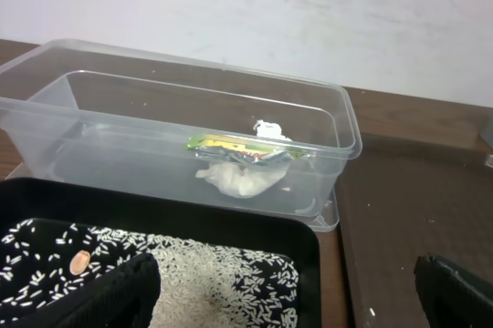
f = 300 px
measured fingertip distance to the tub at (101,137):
0.22 m
